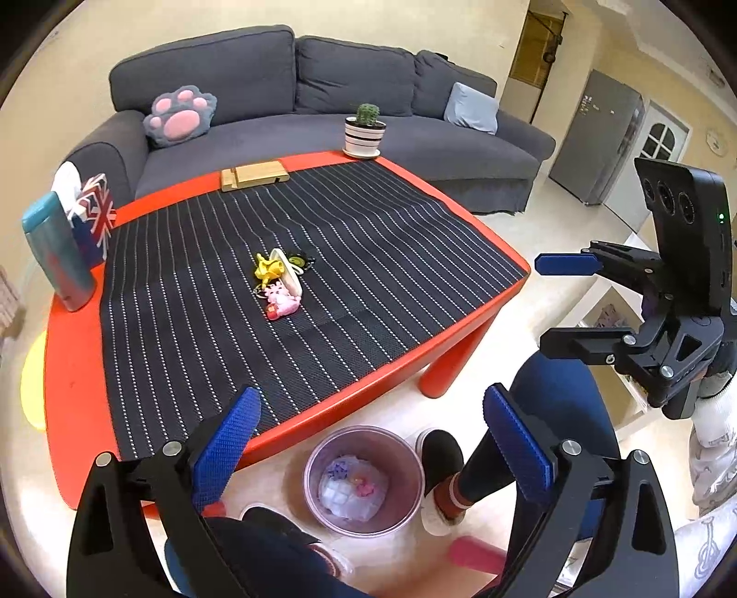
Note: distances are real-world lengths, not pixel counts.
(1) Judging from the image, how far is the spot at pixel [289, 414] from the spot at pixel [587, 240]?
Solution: 249.7 cm
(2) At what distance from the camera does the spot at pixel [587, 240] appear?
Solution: 177.9 cm
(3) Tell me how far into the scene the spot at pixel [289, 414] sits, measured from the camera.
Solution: 22.0 cm
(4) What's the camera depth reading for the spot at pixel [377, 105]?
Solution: 111.7 cm
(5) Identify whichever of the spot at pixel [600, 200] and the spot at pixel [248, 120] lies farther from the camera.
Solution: the spot at pixel [600, 200]
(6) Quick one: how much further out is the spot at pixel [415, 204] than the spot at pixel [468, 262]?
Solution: 7.9 cm
